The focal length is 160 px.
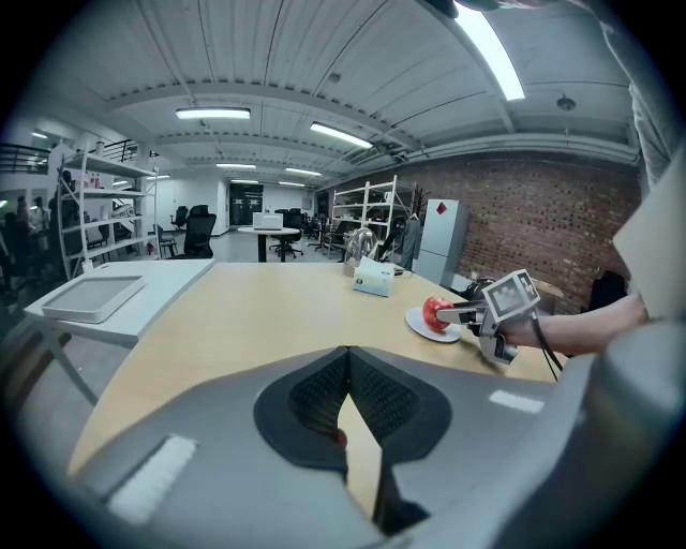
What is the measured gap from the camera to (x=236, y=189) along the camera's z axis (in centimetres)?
504.0

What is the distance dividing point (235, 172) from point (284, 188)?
2044mm

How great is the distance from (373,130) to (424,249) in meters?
2.21

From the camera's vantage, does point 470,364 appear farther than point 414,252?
No

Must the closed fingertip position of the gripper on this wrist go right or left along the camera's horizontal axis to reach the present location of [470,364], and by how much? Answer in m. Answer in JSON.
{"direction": "right", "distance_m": 0.249}

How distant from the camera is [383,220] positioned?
3624mm

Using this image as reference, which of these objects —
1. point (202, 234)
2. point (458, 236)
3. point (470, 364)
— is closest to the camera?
point (470, 364)

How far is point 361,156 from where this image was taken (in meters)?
3.45

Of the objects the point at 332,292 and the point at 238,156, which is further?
the point at 238,156

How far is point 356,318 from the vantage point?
1.319 ft

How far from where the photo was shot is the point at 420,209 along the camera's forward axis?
3.04m

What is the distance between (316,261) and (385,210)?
80.97 inches

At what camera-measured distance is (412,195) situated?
124.39 inches

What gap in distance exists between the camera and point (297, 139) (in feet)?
10.13

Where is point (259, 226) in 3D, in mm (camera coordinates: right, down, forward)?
(-1266, -641, 2172)

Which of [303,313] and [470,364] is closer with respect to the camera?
[470,364]

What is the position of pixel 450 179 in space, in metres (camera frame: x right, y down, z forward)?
(1.889, -1.641, 2.396)

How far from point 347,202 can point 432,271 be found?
3.36 metres

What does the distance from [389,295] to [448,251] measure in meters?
2.10

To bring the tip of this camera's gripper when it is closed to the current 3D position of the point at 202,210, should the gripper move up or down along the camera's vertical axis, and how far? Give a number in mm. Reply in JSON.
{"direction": "up", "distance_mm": 845}

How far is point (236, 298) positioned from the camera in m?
0.41

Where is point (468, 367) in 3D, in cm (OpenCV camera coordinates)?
(24.9, 19.7, 25.2)

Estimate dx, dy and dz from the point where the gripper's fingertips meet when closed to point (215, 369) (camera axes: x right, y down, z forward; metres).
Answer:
(-0.221, 0.109, 0.087)

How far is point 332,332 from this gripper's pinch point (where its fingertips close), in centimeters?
24.7

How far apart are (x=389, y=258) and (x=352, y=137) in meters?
2.46

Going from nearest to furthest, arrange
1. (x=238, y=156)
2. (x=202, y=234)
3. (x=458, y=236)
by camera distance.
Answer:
(x=202, y=234) < (x=458, y=236) < (x=238, y=156)

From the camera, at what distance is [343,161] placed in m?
3.90
